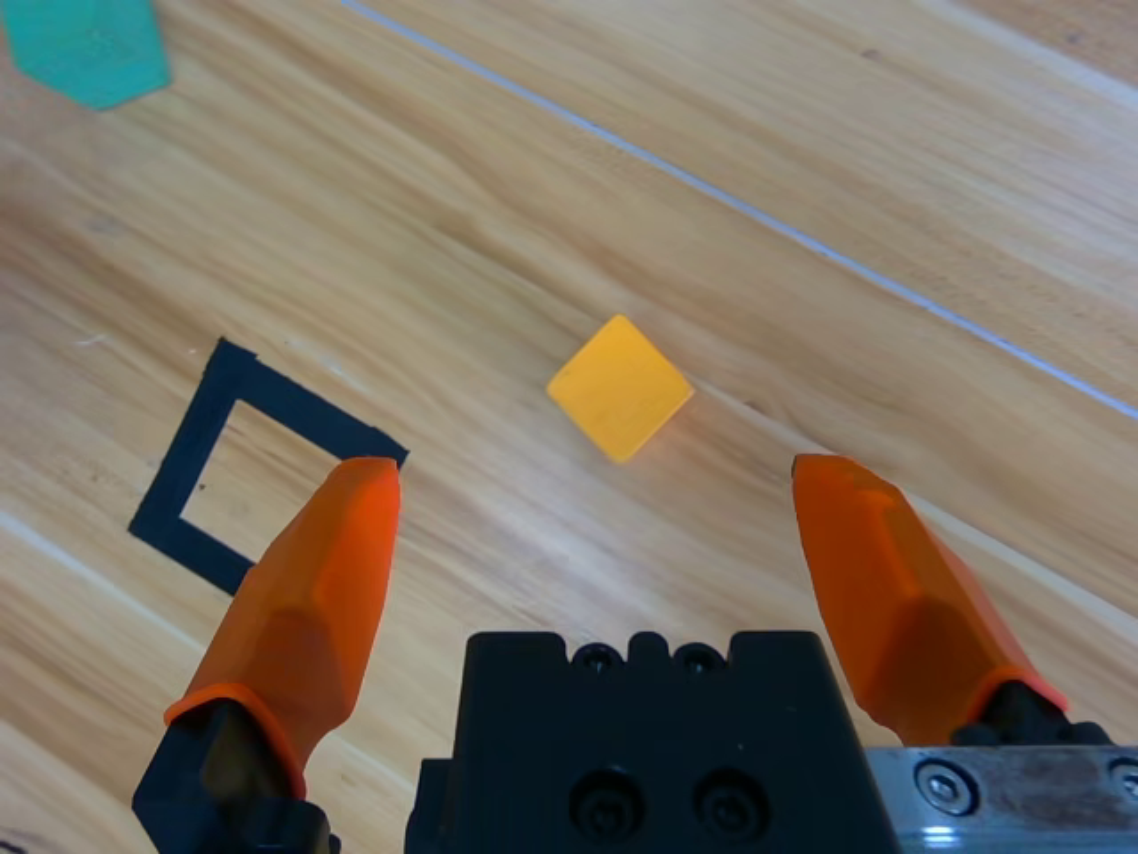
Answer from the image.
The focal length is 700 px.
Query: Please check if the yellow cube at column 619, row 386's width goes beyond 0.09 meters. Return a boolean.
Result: False
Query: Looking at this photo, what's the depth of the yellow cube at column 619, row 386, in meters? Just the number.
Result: 0.246
